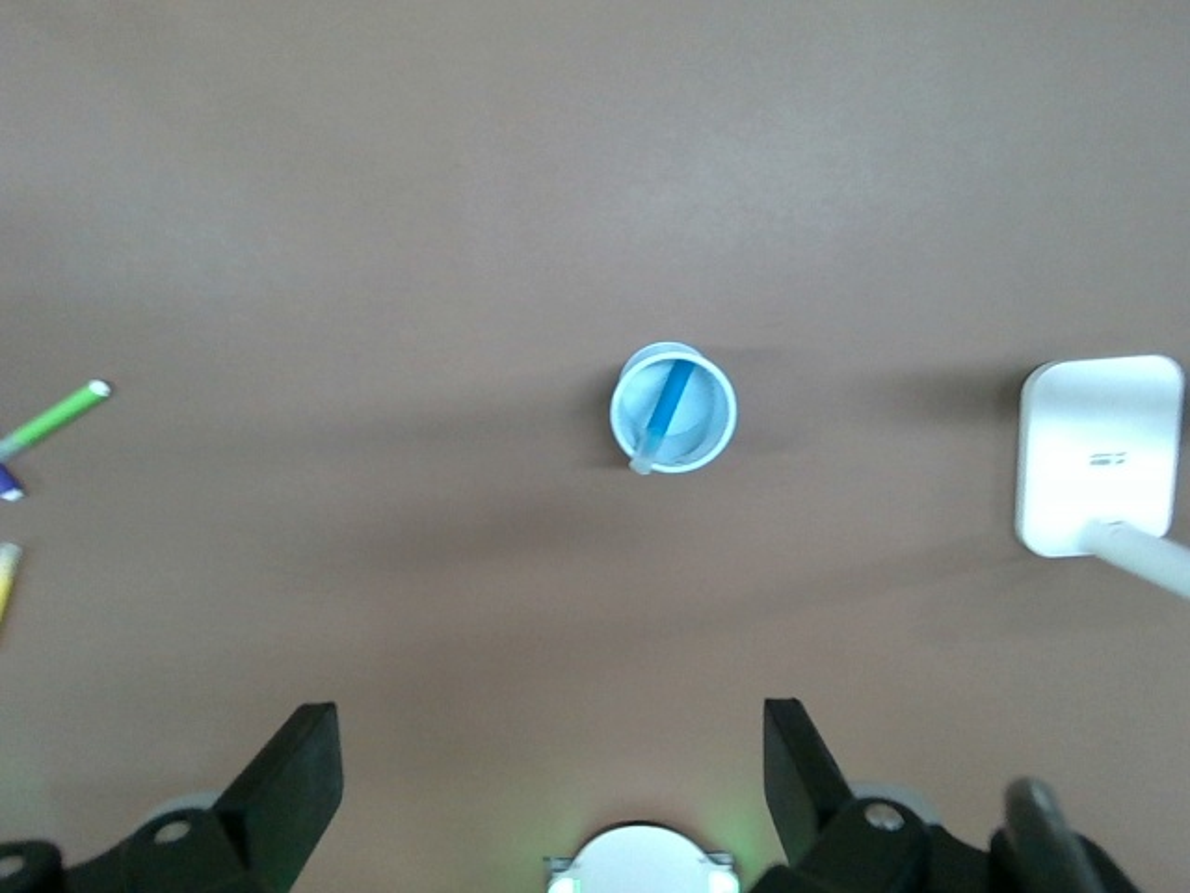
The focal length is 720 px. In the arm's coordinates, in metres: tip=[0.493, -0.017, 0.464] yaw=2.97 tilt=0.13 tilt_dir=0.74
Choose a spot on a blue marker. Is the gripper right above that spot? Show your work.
Blue marker: at (655, 432)
Where the gripper would land: (620, 419)
Error right in the picture: about 0.025 m
Error up in the picture: about -0.011 m
Picture right, in the arm's axes = (cos(yaw), sin(yaw)) = (cos(2.97), sin(2.97)) = (-0.985, 0.171)
Picture up, in the arm's axes = (-sin(yaw), cos(yaw)) = (-0.171, -0.985)
Move = error right * picture right + error up * picture up = 0.025 * (-0.985, 0.171) + (-0.011) * (-0.171, -0.985) = (-0.023, 0.015) m
Target = tip + move = (0.493, -0.017) + (-0.023, 0.015) = (0.470, -0.002) m
Length of the move = sqrt((-0.023)^2 + 0.015^2) = 0.027 m
Lined up (within 0.02 m)? 0.027 >= 0.02, so no
